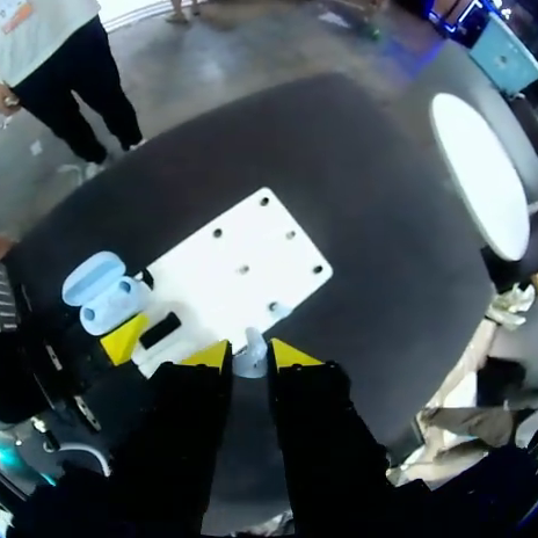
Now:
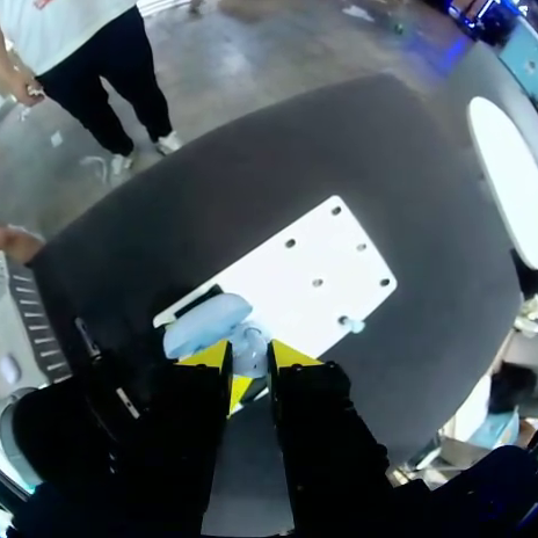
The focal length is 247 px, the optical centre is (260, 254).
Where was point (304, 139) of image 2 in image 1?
[240, 138]
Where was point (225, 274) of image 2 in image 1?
[159, 262]
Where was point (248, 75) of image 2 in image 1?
[220, 83]
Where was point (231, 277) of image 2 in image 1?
[164, 265]
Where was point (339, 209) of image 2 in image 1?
[266, 199]
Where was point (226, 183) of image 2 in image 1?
[165, 181]
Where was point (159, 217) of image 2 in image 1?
[107, 213]
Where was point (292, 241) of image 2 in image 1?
[219, 231]
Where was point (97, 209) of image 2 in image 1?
[59, 208]
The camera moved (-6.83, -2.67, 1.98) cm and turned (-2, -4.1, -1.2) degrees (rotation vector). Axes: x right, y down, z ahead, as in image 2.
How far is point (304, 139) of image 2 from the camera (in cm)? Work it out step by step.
Same point in image 1: (240, 138)
Lens distortion: too large to triangulate
Estimated depth ≈ 33.8 cm
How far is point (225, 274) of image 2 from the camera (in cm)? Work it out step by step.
Same point in image 1: (159, 262)
Lens distortion: too large to triangulate
Estimated depth ≈ 29.3 cm
